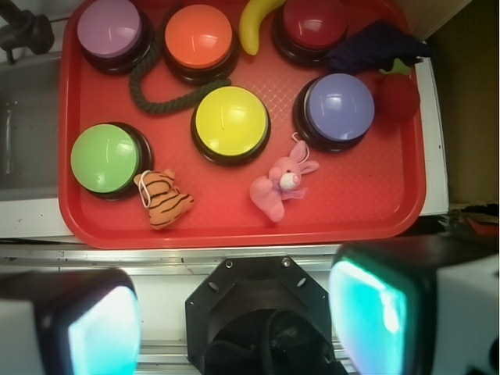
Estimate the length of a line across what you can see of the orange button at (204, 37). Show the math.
True span ≈ 7.0 cm
Opposite edges: (165, 37), (232, 37)
Span in the image = 232 - 165 = 67 px
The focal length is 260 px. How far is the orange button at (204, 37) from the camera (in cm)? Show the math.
Distance = focal length × true span / span in the image = 260 × 7.0 / 67 = 27.2 cm
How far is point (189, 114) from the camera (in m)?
0.292
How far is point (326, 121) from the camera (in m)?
0.265
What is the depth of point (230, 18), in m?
0.295
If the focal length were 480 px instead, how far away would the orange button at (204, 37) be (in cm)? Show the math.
Distance = focal length × true span / span in the image = 480 × 7.0 / 67 = 50.1 cm
